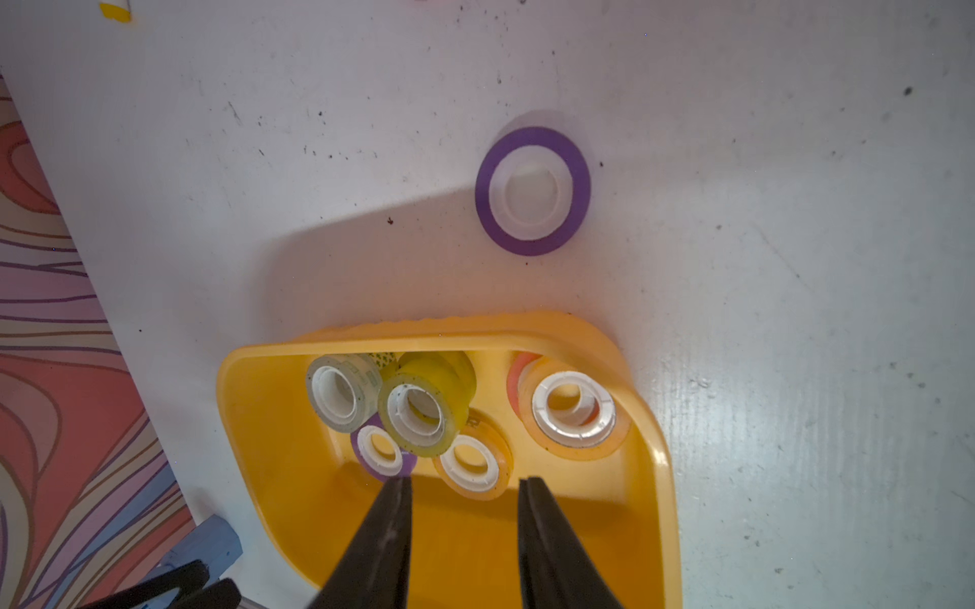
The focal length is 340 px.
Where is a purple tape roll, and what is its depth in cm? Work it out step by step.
Pixel: (529, 136)
Endpoints: (480, 166), (584, 215)
Size in pixels = sqrt((584 - 480)**2 + (215 - 166)**2) = 115 px
Real size ~ 5.4 cm
Depth = focal length * real size / size in pixels = 340 * 5.4 / 115 = 16.0 cm
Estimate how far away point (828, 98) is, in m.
0.119
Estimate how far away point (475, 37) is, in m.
0.157
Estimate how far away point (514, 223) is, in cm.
17.1
